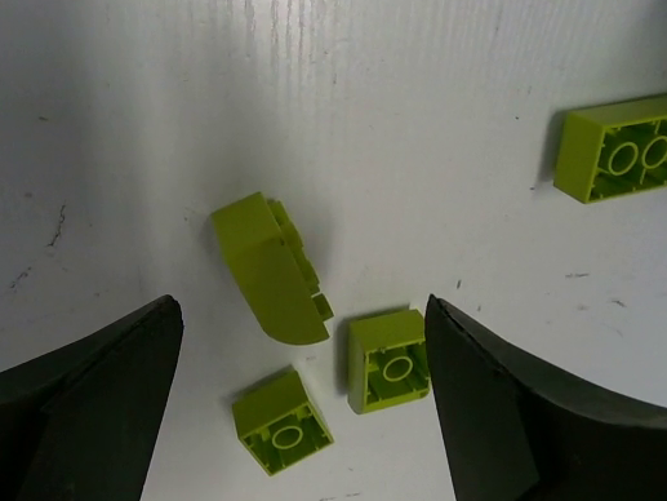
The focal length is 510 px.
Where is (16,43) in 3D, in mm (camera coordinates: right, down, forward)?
(-84, -55, 131)

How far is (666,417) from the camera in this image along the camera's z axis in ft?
0.21

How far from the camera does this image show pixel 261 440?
21.1 cm

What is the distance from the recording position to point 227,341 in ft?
0.67

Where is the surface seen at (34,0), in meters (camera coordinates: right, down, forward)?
(-0.078, -0.065, 0.128)

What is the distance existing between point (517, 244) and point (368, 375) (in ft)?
0.29

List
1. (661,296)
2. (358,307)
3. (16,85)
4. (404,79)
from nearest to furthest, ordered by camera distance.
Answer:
1. (16,85)
2. (404,79)
3. (358,307)
4. (661,296)

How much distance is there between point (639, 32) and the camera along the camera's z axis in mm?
193

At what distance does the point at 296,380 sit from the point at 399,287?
59 mm

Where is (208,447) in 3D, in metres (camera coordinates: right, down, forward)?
(-0.057, 0.090, 0.229)

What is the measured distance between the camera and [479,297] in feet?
0.78

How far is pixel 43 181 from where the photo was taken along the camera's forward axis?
15.0 centimetres

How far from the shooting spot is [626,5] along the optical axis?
18.6cm

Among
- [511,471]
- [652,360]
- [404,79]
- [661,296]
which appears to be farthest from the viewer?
[652,360]

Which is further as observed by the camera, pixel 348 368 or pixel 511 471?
pixel 348 368

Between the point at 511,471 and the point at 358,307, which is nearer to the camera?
the point at 511,471

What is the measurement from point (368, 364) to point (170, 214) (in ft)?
0.31

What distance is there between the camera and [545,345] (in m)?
0.27

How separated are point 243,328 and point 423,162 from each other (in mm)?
96

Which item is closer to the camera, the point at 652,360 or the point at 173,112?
the point at 173,112

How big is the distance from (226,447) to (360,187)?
13.7 cm

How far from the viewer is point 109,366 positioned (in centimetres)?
9.8

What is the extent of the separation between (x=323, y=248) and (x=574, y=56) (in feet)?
0.39
